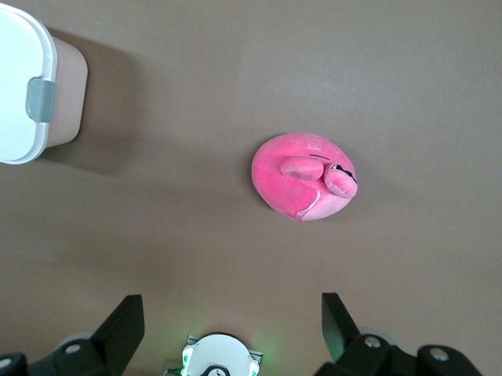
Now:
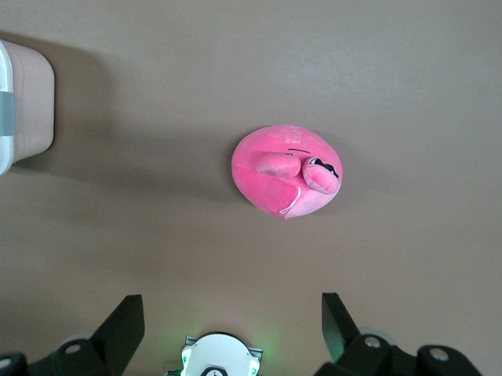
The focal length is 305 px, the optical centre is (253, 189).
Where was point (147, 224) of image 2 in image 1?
[161, 220]
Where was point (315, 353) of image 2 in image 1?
[315, 356]
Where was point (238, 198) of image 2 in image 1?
[252, 201]
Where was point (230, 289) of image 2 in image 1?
[237, 290]
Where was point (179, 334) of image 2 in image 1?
[180, 333]
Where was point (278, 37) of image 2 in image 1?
[304, 52]
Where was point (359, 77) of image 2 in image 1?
[376, 94]
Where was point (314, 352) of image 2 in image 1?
[314, 355]
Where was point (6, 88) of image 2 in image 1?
[49, 78]
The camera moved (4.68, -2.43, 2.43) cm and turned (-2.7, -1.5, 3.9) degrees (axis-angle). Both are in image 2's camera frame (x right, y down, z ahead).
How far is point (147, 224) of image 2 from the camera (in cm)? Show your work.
Match in image 1: (161, 220)
Lens distortion: small
Corrected for the turn = (161, 220) rotated by (2.7, 1.5, -3.9) degrees = (172, 211)
Parallax in x = 172 - 147 = 25 px
Pixels from centre = 172 - 253 = -81 px
Depth = (focal length · move right - pixels from centre · move ahead) / parallax = (305 · 4.68 - (-81) · 2.43) / 25 = (1427.4 - (-196.83)) / 25 = 1624.23 / 25 = 65.0 cm
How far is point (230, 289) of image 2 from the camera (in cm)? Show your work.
Match in image 1: (237, 290)
Lens distortion: small
Corrected for the turn = (237, 290) rotated by (2.7, 1.5, -3.9) degrees = (251, 275)
Parallax in x = 251 - 230 = 21 px
Pixels from centre = 251 - 253 = -2 px
Depth = (focal length · move right - pixels from centre · move ahead) / parallax = (305 · 4.68 - (-2) · 2.43) / 21 = (1427.4 - (-4.86)) / 21 = 1432.26 / 21 = 68.2 cm
